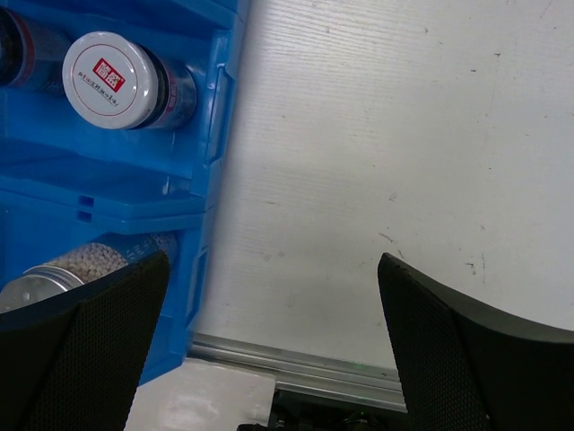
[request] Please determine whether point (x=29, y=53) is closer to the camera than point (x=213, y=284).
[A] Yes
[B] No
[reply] A
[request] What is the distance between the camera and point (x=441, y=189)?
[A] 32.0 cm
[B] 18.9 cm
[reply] A
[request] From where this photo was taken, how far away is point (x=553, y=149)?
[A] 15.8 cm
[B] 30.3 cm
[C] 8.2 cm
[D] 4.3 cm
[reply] B
